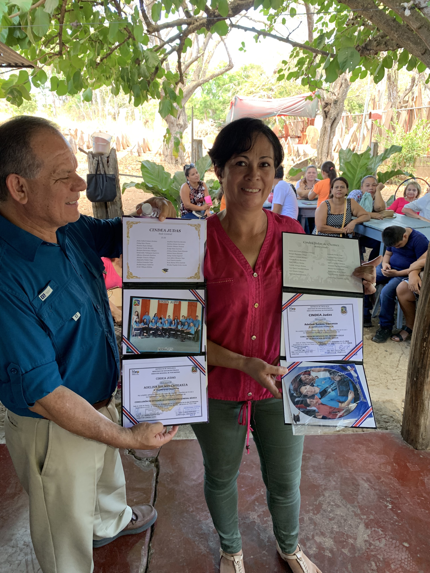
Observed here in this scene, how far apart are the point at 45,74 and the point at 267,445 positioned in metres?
2.45

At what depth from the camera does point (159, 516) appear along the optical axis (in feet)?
6.82

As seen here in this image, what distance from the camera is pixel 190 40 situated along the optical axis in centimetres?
251

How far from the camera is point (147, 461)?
2459 mm

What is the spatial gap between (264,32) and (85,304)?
243cm

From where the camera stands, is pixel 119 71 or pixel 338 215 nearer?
pixel 119 71

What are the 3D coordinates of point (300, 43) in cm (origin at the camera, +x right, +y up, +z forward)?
(76, 216, 332)

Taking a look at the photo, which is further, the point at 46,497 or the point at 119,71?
the point at 119,71

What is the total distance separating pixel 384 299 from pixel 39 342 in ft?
14.0

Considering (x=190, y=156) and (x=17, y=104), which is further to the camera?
(x=190, y=156)

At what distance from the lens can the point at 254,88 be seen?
20.6 m

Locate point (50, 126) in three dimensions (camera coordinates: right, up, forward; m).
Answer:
(-0.53, 0.52, 1.21)

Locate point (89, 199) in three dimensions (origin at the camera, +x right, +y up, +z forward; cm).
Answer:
(-122, 85, 365)

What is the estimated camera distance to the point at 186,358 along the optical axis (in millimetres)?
1343

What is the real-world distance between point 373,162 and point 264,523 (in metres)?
7.35

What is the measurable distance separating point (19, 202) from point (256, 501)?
1.99 meters

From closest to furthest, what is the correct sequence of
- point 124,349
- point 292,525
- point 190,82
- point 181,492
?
point 124,349, point 292,525, point 181,492, point 190,82

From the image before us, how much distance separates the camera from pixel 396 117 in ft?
50.6

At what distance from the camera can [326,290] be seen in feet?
4.54

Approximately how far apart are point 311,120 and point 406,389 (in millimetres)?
19382

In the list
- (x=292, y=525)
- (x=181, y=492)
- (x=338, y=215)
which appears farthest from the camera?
(x=338, y=215)

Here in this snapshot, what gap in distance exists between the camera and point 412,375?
2.57m

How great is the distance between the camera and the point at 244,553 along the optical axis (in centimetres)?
187
